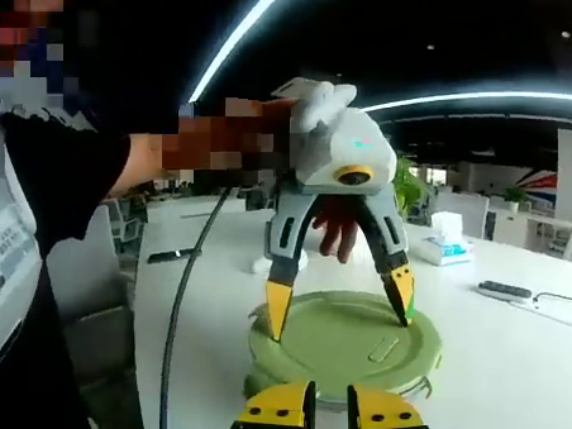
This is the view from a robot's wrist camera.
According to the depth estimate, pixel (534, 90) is 2.3 m from the camera.
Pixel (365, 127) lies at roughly 0.2 m from the camera.
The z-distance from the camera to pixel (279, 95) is 4.6 m.
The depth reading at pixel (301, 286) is 0.5 m.
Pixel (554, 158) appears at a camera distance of 3.2 m.
